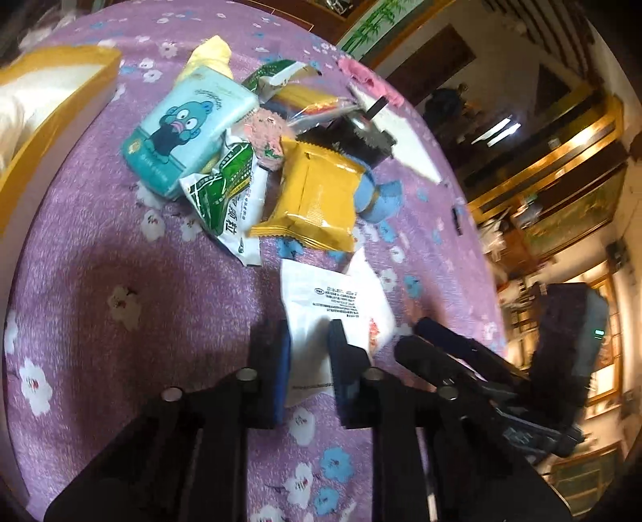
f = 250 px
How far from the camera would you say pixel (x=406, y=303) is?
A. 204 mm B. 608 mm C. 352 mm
A
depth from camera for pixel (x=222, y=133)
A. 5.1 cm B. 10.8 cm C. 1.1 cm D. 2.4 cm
B
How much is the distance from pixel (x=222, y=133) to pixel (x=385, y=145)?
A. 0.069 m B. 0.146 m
B
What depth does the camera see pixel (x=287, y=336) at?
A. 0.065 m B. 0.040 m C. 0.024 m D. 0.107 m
D
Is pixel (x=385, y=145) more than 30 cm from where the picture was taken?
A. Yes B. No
B
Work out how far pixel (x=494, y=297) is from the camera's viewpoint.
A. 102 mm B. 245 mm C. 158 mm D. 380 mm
D
